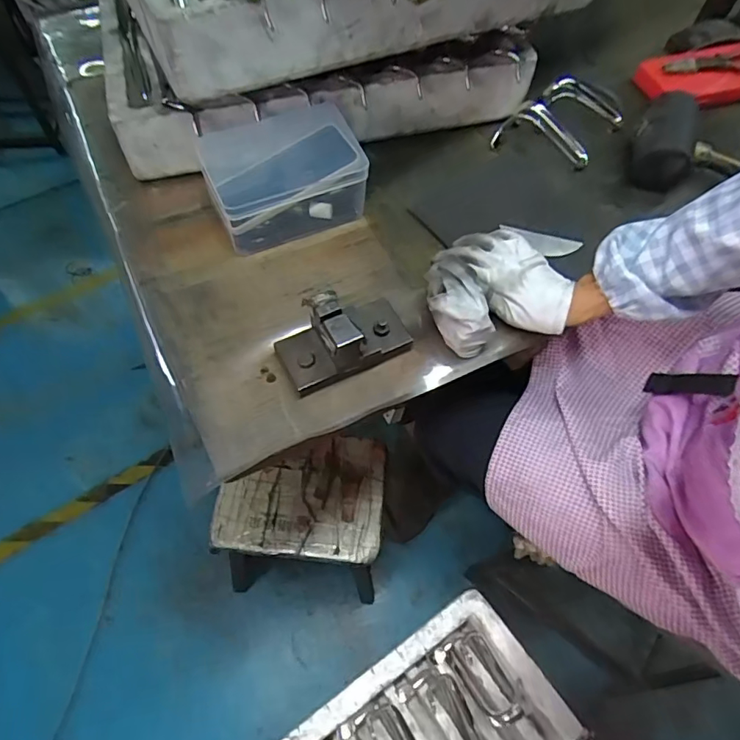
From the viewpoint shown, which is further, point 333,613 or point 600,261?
point 333,613

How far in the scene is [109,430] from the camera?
4.401 ft

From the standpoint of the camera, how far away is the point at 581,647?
110.8 centimetres

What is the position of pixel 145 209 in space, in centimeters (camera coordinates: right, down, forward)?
(-28.4, -20.4, 64.3)

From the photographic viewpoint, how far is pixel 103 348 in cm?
145.0

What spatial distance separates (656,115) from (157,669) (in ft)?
4.306

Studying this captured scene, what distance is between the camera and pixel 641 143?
26.22 inches

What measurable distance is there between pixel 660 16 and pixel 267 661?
1.770 metres

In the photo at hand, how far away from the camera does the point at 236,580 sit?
3.851ft

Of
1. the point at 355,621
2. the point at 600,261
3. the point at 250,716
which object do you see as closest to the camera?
the point at 600,261

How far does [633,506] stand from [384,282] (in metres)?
0.356

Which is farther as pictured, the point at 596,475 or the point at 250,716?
the point at 250,716

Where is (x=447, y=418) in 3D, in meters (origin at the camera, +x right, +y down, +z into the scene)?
(0.102, 0.064, 0.669)

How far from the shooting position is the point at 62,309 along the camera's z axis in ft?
5.169

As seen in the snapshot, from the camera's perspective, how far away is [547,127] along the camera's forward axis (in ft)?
2.452

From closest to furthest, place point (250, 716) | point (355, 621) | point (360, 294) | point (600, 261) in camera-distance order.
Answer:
point (600, 261) < point (360, 294) < point (250, 716) < point (355, 621)

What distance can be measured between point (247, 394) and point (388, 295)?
0.199 meters

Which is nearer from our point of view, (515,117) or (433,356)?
(433,356)

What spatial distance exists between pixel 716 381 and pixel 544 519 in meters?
0.220

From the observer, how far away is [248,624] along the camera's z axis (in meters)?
1.117

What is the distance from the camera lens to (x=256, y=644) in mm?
1093

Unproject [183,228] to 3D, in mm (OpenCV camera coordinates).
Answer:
(-227, -171, 617)

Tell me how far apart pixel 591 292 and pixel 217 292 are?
1.316 ft
